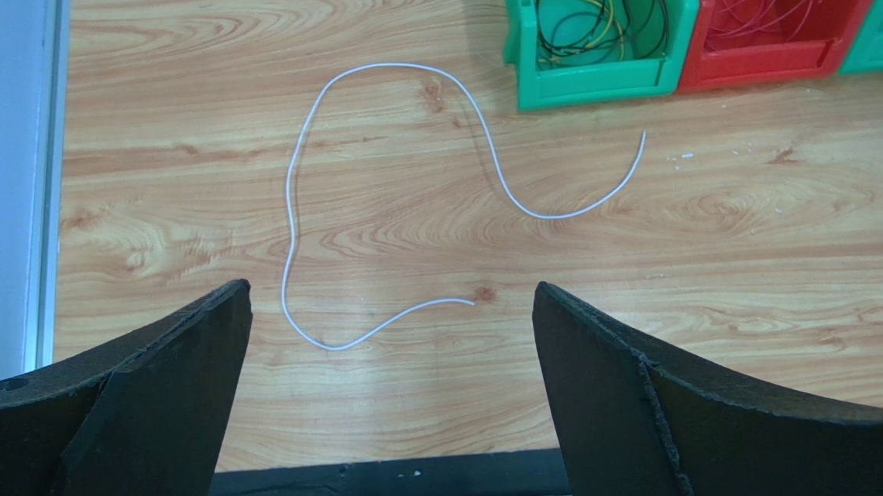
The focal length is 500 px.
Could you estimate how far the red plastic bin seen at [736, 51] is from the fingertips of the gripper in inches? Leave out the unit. 14.5
